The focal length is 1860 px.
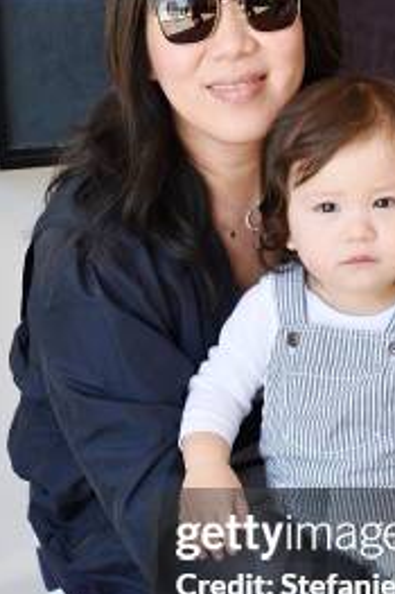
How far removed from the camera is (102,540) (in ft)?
6.97

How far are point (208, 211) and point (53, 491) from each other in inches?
14.7

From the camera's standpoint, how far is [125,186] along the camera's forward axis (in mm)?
2074

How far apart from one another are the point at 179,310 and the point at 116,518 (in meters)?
0.25

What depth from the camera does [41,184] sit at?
8.28 feet

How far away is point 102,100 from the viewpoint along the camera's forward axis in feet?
7.10

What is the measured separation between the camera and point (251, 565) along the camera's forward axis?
1.86 meters

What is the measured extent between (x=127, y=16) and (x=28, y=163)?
401mm

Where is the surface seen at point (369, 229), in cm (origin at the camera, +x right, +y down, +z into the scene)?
(17, -7, 187)

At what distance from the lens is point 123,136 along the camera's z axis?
2126 mm

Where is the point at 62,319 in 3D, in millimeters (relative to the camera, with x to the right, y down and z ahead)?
(-145, 24, 2001)

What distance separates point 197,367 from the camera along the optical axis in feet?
6.66

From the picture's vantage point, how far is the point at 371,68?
2805 millimetres

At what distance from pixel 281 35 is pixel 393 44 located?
32.2 inches

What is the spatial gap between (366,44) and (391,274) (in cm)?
97

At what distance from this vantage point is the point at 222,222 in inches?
84.9

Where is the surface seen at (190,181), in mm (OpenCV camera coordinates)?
(-8, -131, 2119)

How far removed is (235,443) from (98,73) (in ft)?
2.23
